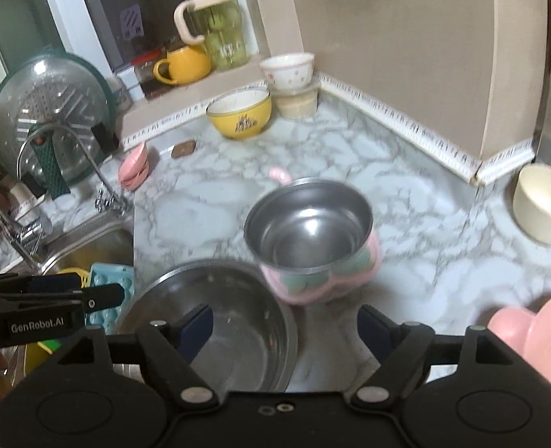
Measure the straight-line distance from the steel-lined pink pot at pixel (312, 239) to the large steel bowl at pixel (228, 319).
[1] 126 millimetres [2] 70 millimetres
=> [1]
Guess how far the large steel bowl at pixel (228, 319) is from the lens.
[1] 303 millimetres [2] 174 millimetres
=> [1]
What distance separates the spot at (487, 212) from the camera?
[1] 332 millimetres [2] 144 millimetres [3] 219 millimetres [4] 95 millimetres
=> [1]
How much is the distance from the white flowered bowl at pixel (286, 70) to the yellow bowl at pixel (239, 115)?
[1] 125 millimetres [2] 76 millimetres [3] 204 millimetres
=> [1]
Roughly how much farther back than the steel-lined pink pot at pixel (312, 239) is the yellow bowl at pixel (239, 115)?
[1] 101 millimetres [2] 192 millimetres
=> [2]
